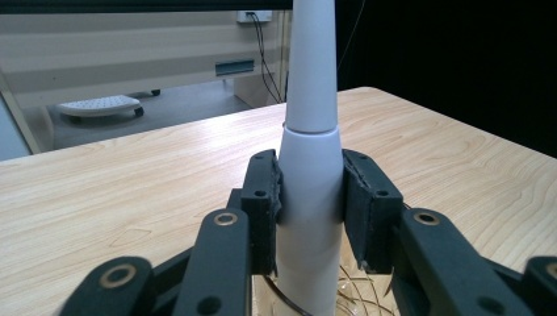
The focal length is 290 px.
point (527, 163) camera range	36 cm
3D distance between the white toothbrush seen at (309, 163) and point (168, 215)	21 cm
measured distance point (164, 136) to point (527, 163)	47 cm
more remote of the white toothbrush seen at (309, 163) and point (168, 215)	point (168, 215)
